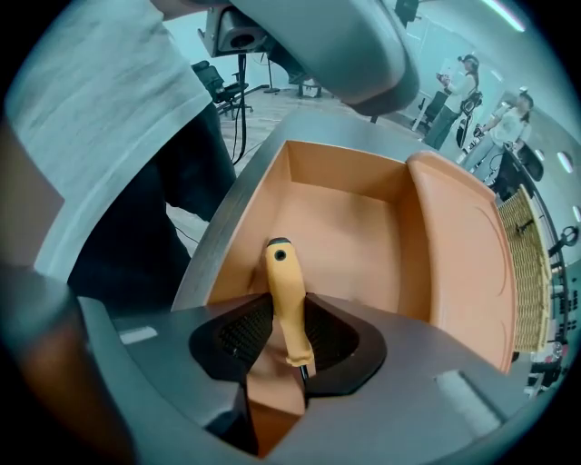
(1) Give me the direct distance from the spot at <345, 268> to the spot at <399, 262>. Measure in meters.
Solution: 0.061 meters
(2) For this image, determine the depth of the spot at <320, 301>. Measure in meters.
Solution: 0.084 meters
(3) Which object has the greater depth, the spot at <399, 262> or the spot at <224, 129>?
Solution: the spot at <224, 129>
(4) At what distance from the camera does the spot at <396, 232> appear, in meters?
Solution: 0.131 meters
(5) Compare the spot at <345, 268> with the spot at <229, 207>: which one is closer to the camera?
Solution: the spot at <345, 268>
